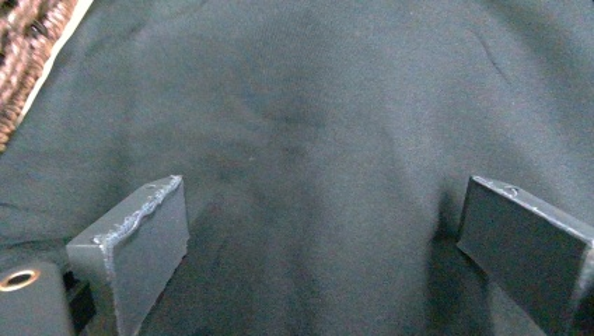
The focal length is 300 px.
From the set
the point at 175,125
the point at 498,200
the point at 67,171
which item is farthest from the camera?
the point at 175,125

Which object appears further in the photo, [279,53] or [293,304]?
[279,53]

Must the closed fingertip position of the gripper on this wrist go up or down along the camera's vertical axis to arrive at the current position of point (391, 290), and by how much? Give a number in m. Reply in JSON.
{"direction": "down", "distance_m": 0.035}

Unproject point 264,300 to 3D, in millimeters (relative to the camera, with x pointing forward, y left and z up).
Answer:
(112, 12, -49)

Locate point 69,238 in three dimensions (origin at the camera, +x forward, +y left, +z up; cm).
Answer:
(9.6, 7.2, -2.3)

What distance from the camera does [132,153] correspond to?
108 millimetres

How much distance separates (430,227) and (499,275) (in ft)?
0.090

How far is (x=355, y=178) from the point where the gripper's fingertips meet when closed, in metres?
0.021

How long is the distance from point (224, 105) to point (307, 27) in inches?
2.25

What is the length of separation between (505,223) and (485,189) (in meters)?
0.011

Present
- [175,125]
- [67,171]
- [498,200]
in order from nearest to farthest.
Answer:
[498,200] → [67,171] → [175,125]

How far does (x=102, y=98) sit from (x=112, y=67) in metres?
0.016

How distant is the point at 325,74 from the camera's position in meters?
0.141

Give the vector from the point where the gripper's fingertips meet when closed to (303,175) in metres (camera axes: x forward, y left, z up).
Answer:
(0.014, 0.007, 0.003)

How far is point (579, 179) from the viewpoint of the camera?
5.24 inches

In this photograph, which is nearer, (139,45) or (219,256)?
(219,256)

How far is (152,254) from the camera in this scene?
0.239 ft

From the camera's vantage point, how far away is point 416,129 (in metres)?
0.135

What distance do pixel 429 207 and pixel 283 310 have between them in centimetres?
6.5

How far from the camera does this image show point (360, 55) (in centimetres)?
14.5

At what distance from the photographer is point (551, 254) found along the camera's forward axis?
0.065 m

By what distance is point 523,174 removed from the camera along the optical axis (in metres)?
0.118

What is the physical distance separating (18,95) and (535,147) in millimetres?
223

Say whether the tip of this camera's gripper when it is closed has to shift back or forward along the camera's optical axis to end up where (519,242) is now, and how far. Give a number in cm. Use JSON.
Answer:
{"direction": "back", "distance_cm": 3.8}

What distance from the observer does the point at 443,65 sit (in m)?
0.140

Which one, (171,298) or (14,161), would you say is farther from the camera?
(14,161)

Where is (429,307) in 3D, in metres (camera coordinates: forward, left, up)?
(0.097, -0.043, -0.045)
